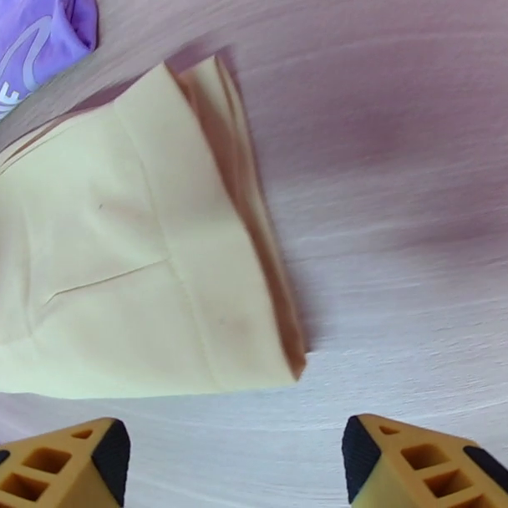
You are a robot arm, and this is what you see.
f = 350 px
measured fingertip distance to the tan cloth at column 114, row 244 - 6 in
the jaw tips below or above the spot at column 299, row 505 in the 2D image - above
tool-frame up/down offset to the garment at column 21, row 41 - 6 in up
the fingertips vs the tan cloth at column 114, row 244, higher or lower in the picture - lower
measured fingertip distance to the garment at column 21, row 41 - 11 in
